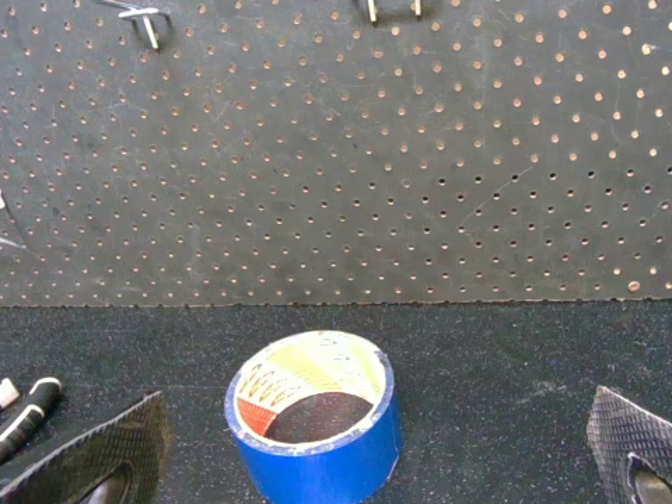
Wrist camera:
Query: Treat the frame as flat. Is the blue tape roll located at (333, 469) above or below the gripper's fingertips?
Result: Below.
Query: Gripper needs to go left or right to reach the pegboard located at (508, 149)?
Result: right
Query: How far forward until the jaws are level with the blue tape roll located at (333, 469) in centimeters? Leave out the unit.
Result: 7.0
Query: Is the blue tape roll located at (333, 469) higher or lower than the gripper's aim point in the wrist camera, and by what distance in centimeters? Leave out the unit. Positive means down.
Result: 11.9
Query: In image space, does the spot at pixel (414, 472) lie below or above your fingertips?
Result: Below.
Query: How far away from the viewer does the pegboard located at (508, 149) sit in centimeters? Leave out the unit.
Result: 31.2
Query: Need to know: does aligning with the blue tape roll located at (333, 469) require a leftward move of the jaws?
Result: Yes.
